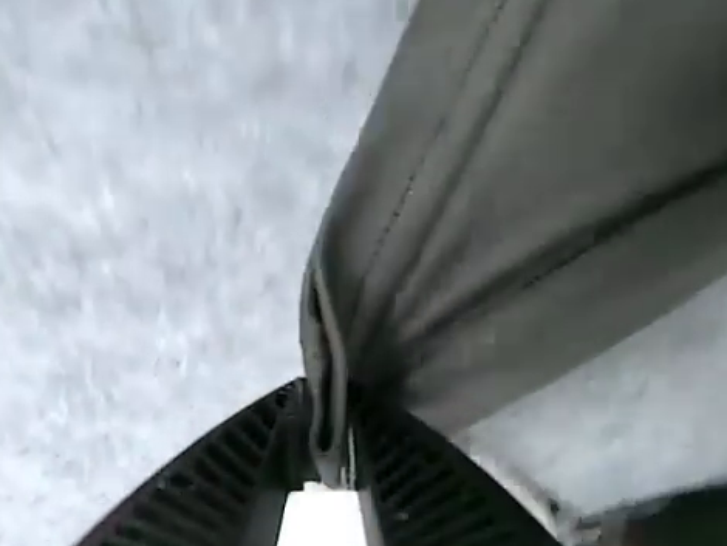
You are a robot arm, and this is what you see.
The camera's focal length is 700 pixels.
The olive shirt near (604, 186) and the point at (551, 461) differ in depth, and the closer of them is the olive shirt near (604, 186).
